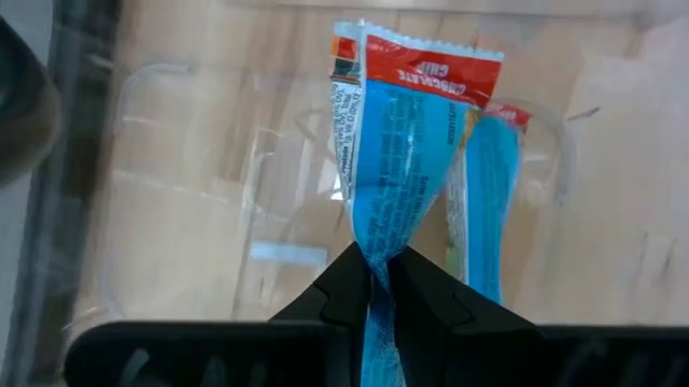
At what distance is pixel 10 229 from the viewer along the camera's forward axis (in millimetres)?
174

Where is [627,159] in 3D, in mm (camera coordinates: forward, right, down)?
(147, 119, -16)

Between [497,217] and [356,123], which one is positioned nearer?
[356,123]

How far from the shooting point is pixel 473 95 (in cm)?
8.6

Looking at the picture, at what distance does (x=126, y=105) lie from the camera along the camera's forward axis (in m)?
0.188

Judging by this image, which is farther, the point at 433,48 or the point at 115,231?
the point at 115,231

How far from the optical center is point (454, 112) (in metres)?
0.084

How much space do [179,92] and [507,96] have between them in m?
0.162

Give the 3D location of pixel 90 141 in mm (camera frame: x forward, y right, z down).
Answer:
(190, -141, -31)

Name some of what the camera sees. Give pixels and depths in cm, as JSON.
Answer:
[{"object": "blue granola bar", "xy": [409, 140], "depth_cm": 8.3}]

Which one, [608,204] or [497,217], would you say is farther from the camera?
[608,204]

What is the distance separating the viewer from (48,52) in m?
0.181

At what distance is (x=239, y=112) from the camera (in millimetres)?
176

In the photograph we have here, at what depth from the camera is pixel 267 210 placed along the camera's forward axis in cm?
17.6

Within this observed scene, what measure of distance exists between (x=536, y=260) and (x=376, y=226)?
105 mm

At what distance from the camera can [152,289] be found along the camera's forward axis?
0.623 feet

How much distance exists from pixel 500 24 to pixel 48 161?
23.6cm
